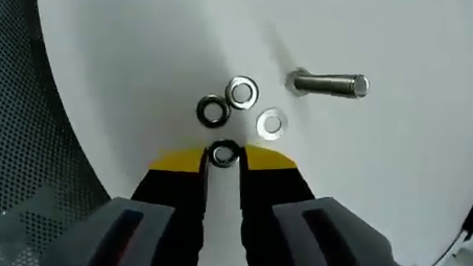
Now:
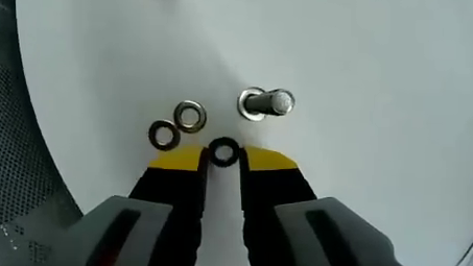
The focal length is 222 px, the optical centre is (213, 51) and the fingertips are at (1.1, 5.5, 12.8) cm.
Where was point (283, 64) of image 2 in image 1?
[321, 50]
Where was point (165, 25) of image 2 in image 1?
out of view
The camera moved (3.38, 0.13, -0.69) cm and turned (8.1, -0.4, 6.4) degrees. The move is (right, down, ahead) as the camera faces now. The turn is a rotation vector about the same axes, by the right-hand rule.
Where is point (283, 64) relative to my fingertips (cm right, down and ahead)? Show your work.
Same point in image 1: (321, 50)
Lens distortion: too large to triangulate
Depth by eye ≈ 13.8 cm
Right of the camera = (x - centre x) × depth / focal length = (283 - 213) × 13.8 / 222 = 4.4 cm
Down from the camera = (y - centre y) × depth / focal length = (64 - 51) × 13.8 / 222 = 0.8 cm
From the fingertips = (right, down, depth) - fingertips = (4.4, 0.8, 13.8) - (1.1, 5.5, 12.8) = (3.3, -4.7, 1.0) cm
Would the fingertips close on that exact spot? no
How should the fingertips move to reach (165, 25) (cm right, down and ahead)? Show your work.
Same point in image 1: out of view, so can't triangulate
Depth by eye ≈ 14.3 cm
Right of the camera = (x - centre x) × depth / focal length = (165 - 213) × 14.3 / 222 = -3.1 cm
Down from the camera = (y - centre y) × depth / focal length = (25 - 51) × 14.3 / 222 = -1.7 cm
From the fingertips = (right, down, depth) - fingertips = (-3.1, -1.7, 14.3) - (1.1, 5.5, 12.8) = (-4.2, -7.2, 1.5) cm
Would the fingertips close on that exact spot? no
